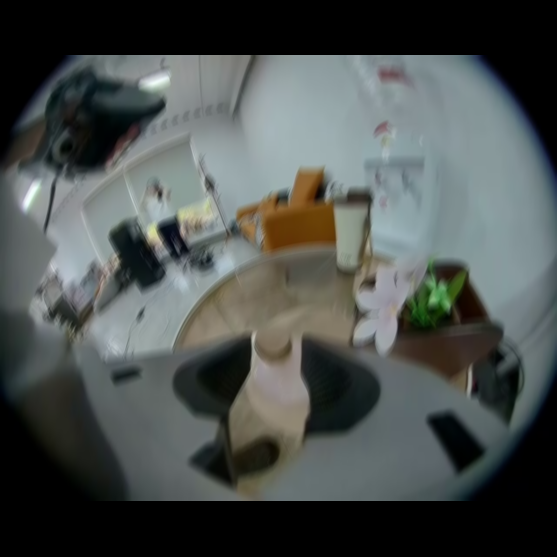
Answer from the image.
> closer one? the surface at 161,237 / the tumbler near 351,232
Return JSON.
{"answer": "tumbler near 351,232"}
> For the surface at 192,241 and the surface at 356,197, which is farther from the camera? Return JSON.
{"answer": "surface at 192,241"}
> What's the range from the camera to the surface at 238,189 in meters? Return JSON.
{"answer_m": 2.57}
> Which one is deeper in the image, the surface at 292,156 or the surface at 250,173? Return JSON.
{"answer": "surface at 250,173"}
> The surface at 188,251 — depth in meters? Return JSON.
{"answer_m": 2.43}
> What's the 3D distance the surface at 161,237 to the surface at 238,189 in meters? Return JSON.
{"answer_m": 1.88}
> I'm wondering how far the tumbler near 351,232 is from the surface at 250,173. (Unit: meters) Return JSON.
{"answer_m": 3.20}
